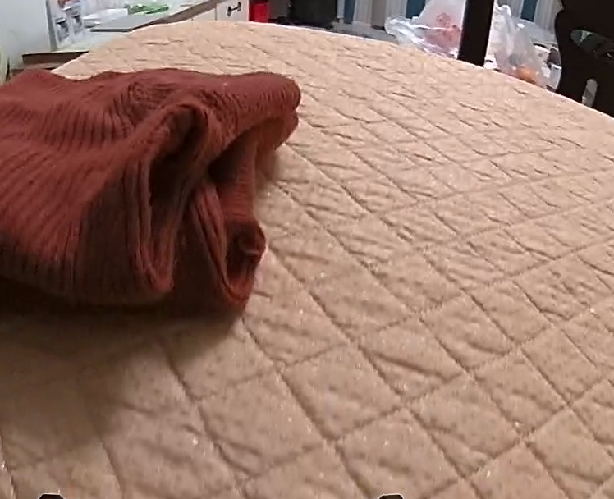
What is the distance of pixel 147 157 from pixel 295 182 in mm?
120

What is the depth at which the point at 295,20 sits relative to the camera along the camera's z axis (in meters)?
3.63

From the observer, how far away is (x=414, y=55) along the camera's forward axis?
1.653 feet

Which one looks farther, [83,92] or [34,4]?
[34,4]

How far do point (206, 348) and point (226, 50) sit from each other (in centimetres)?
36.0

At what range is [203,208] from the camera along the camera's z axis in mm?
165

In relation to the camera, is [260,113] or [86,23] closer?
[260,113]

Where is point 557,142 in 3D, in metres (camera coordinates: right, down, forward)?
(0.206, -0.098, 0.374)

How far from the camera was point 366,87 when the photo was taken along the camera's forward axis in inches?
15.54

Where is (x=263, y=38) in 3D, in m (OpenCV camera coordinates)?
(-0.035, -0.222, 0.495)

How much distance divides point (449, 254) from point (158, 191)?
13.1cm

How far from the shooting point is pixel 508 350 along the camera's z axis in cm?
18.2

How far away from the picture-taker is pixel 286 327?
6.92 inches

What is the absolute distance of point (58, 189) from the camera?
16.0cm

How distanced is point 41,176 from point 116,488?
114 millimetres

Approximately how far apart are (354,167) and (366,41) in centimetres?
31.5

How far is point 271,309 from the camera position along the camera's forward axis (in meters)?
0.18

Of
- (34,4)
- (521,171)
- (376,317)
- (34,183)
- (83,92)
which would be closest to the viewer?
(34,183)

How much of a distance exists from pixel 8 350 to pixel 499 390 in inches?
6.89

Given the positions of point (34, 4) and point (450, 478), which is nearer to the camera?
point (450, 478)

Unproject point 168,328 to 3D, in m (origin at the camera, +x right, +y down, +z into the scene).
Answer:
(-0.048, 0.027, 0.168)

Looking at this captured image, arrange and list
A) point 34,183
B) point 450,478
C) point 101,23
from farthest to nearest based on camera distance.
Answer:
1. point 101,23
2. point 34,183
3. point 450,478

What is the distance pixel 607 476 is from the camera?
0.469ft
